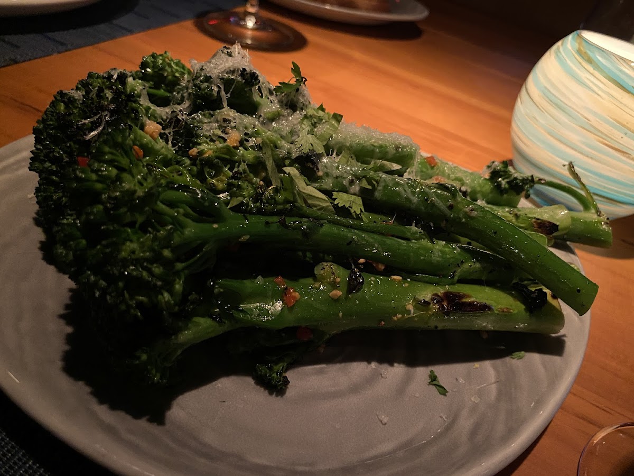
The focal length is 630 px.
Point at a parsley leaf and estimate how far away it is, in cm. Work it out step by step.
Pixel: (308, 193)
Edge pixels: (284, 167), (330, 213)
Apparent size = √((330 − 284)² + (213 − 167)²) = 65 px
True size ≈ 2.1 cm
Depth = focal length × true size ÷ apparent size = 630 × 2.1 ÷ 65 = 20.4 cm
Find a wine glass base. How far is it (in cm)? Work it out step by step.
Pixel: (249, 29)
Edge pixels: (203, 22), (300, 36)
Apparent size = √((300 − 203)² + (36 − 22)²) = 98 px
True size ≈ 6.4 cm
Depth = focal length × true size ÷ apparent size = 630 × 6.4 ÷ 98 = 41.1 cm
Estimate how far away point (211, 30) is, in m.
0.400
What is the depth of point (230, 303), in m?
0.186
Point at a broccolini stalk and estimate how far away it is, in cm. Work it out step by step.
Pixel: (355, 310)
Edge pixels: (139, 351), (555, 301)
Apparent size = √((555 − 139)² + (351 − 301)²) = 419 px
True size ≈ 13.2 cm
Depth = focal length × true size ÷ apparent size = 630 × 13.2 ÷ 419 = 19.8 cm
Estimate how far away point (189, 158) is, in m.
0.205
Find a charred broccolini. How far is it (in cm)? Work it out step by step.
Pixel: (278, 193)
Edge pixels: (34, 171), (593, 286)
Apparent size = √((593 − 34)² + (286 − 171)²) = 571 px
True size ≈ 18.2 cm
Depth = focal length × true size ÷ apparent size = 630 × 18.2 ÷ 571 = 20.1 cm
